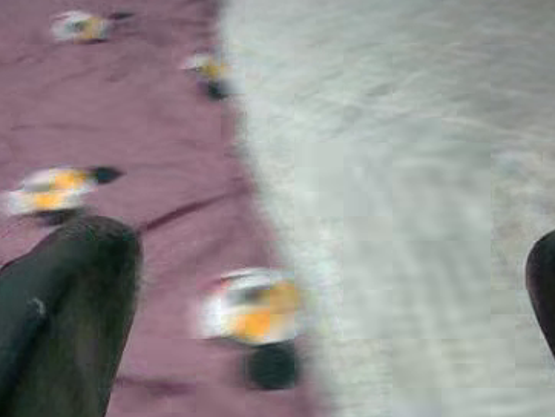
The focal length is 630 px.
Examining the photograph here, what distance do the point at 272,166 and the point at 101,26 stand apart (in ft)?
1.661

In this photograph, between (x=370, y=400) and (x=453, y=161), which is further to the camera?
(x=453, y=161)

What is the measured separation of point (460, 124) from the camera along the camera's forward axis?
2.431 ft

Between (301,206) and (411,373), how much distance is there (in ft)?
0.780

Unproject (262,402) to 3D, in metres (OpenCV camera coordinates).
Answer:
(-0.010, 0.138, 0.444)

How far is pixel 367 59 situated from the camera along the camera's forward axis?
918 millimetres

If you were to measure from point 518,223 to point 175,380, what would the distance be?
0.350m

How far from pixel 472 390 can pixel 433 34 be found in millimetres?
648

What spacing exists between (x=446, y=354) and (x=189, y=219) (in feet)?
0.922

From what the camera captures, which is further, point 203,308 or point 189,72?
point 189,72

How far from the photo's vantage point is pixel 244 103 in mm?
853

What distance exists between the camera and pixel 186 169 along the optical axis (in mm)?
707

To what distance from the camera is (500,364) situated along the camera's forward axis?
1.531 ft

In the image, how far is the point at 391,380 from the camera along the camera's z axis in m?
0.469

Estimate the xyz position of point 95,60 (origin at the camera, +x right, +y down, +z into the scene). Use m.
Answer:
(-0.276, -0.224, 0.961)

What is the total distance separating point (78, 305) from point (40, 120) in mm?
827

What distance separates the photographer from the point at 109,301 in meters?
0.092

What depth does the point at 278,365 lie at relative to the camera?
473mm

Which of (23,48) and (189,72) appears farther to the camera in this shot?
(23,48)

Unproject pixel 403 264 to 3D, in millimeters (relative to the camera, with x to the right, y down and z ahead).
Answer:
(115, 51, 566)

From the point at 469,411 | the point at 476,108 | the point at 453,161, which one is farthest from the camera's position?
the point at 476,108

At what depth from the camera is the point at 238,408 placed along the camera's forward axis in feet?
1.436

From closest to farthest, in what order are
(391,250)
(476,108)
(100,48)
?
(391,250), (476,108), (100,48)
